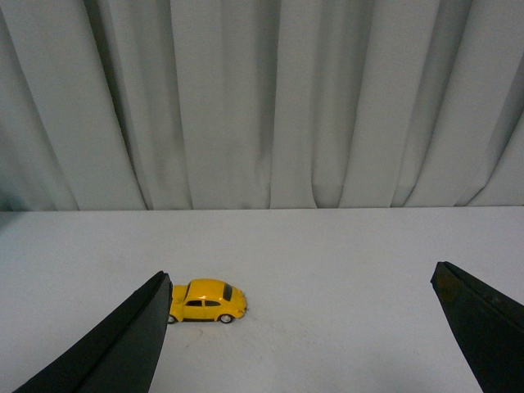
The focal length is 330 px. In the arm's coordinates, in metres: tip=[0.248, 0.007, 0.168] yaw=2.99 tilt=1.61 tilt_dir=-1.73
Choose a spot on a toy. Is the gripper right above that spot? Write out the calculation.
Toy: pixel (208, 299)
Going straight down, the gripper lands: below the picture
Error right in the picture: about -0.070 m
Error up in the picture: about 0.184 m
Picture right, in the arm's axes = (cos(yaw), sin(yaw)) = (cos(2.99), sin(2.99)) = (-0.989, 0.151)
Picture up, in the arm's axes = (-sin(yaw), cos(yaw)) = (-0.151, -0.989)
Move = error right * picture right + error up * picture up = -0.070 * (-0.989, 0.151) + 0.184 * (-0.151, -0.989) = (0.041, -0.193) m
Target = tip + move = (0.248, 0.007) + (0.041, -0.193) = (0.289, -0.186) m
Length of the move = sqrt(0.041^2 + (-0.193)^2) = 0.197 m
Lined up (within 0.02 m)? 0.197 >= 0.02, so no
